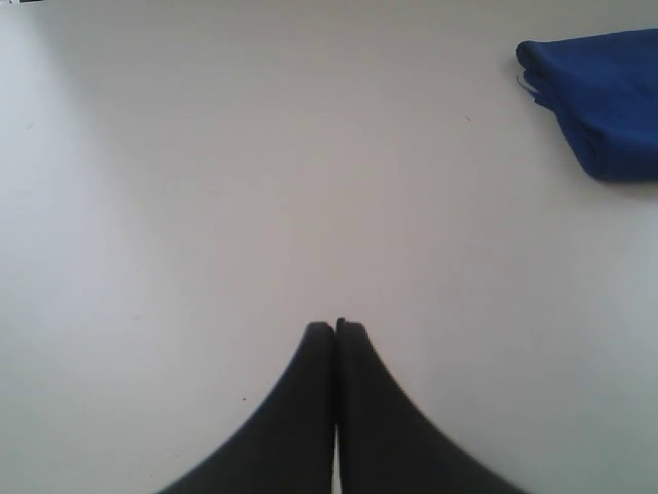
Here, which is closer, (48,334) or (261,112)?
(48,334)

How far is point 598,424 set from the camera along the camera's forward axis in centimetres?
21.9

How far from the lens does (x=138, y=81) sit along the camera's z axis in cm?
46.9

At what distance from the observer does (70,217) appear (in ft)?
1.102

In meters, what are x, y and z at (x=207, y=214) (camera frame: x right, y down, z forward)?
(-0.079, -0.006, 0.332)

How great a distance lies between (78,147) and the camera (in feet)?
1.298

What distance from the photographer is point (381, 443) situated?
70 millimetres

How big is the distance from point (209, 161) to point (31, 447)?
0.699ft

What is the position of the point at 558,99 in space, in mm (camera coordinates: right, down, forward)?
(176, -95, 387)

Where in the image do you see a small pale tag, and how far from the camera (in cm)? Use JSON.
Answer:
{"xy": [529, 86], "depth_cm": 42.6}

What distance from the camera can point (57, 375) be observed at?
0.819 feet

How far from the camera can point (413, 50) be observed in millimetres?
487

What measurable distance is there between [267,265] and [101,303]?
9.3cm

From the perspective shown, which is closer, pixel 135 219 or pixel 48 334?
pixel 48 334

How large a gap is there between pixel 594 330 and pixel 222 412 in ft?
0.604

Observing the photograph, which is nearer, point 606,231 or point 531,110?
point 606,231

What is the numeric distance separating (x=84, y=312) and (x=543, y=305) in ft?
0.804

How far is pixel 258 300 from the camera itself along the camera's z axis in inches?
10.89
